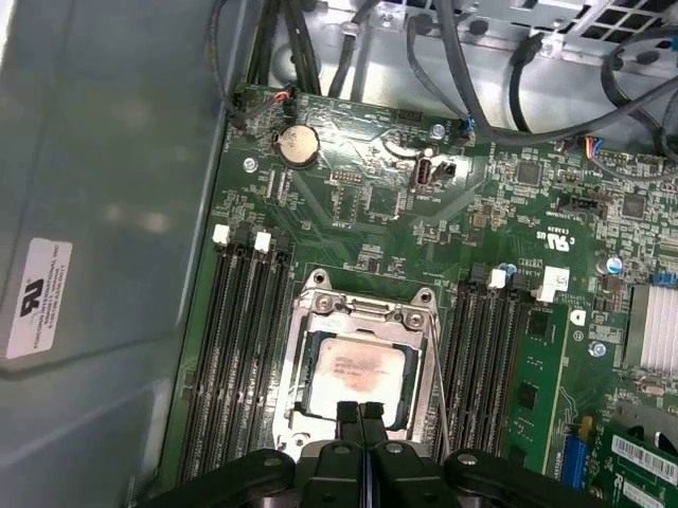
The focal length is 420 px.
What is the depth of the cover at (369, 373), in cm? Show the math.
Actual size ≈ 8.2 cm
Endpoints: (284, 359), (443, 386)
Size in pixels = √((443 − 284)² + (386 − 359)²) = 161 px
Distance = focal length × actual size / size in pixels = 420 × 8.2 / 161 = 21.4 cm
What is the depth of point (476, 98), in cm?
18.6
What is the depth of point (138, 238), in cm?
15.5
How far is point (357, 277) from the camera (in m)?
0.22
